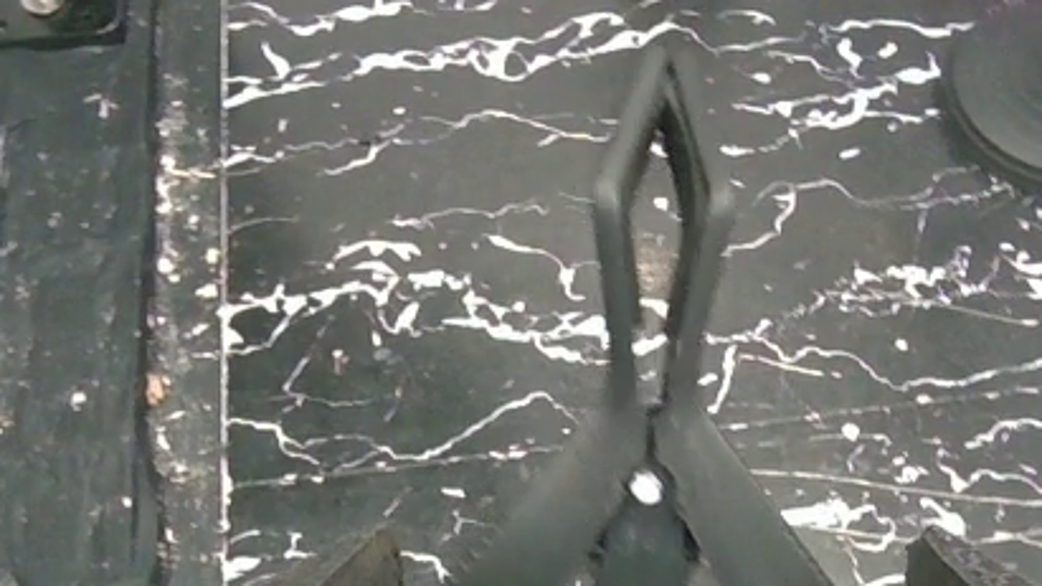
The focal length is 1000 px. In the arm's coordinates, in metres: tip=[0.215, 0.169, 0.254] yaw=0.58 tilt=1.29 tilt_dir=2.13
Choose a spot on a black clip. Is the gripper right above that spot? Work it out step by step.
Black clip: at (698, 506)
Where the gripper would land: (648, 553)
Offset right in the image ≈ 0.004 m
Offset up in the image ≈ -0.004 m
Image right, in the arm's axes = (cos(yaw), sin(yaw)) = (cos(0.58), sin(0.58)) = (0.836, 0.548)
Image up, in the arm's axes = (-sin(yaw), cos(yaw)) = (-0.548, 0.836)
Move = offset right × image right + offset up × image up = 0.004 × (0.836, 0.548) + (-0.004) × (-0.548, 0.836) = (0.006, -0.001) m
New position = tip + move = (0.215, 0.169) + (0.006, -0.001) = (0.221, 0.168) m
Length of the move = √(0.006² + (-0.001)²) = 0.006 m
Lined up (within 0.02 m)? 0.006 < 0.02, so yes
